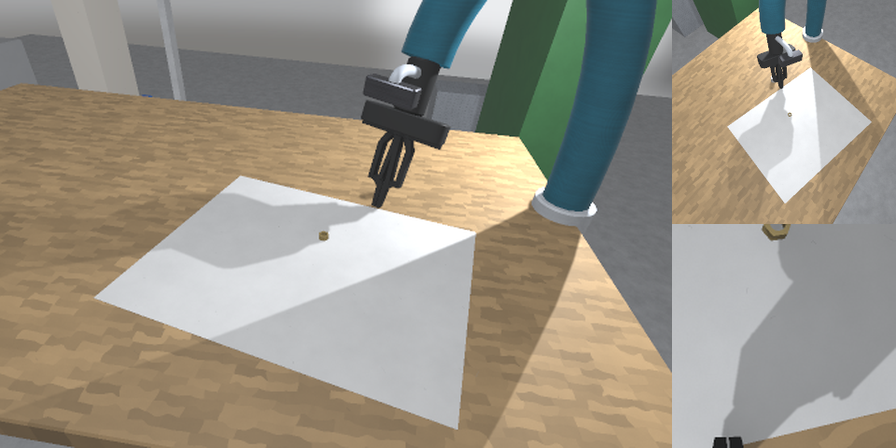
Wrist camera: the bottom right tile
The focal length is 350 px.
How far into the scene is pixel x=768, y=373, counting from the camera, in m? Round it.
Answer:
0.18 m
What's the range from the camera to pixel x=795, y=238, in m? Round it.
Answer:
0.19 m
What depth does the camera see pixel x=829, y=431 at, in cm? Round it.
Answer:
18 cm
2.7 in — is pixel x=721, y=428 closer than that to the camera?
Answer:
no
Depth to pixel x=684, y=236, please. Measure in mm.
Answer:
174 mm
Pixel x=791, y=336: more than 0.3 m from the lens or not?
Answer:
no
